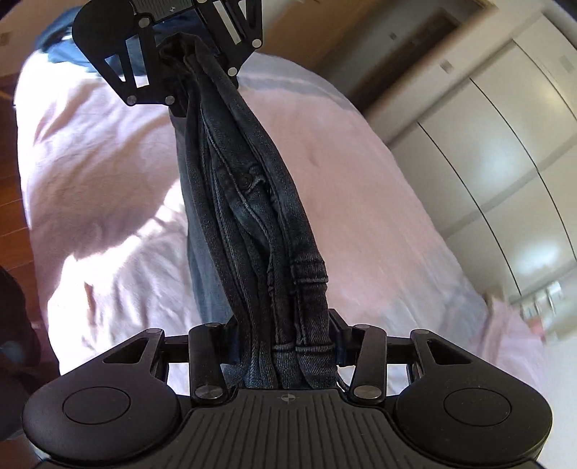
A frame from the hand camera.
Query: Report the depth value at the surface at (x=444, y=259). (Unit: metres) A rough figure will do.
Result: 1.13
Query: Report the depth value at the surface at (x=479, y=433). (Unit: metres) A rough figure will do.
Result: 0.04
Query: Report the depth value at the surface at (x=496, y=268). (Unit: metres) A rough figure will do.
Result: 2.23
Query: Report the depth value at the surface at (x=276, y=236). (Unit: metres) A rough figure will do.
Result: 0.11
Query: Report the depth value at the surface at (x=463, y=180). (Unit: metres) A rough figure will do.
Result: 2.14
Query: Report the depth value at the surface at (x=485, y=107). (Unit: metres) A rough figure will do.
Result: 1.71
